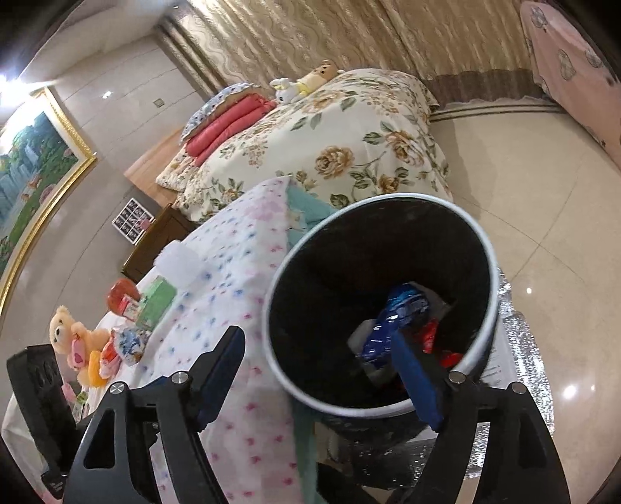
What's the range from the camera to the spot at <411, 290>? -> 258 mm
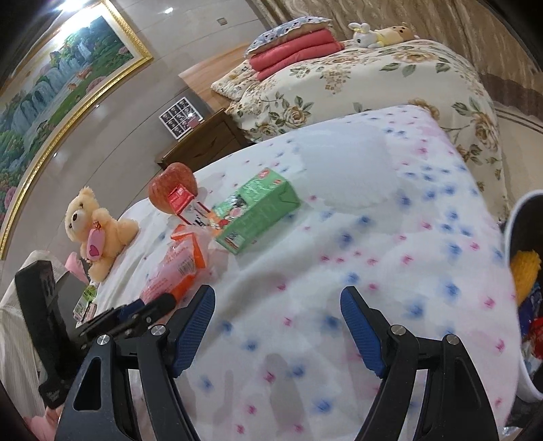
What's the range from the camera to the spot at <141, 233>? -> 409 mm
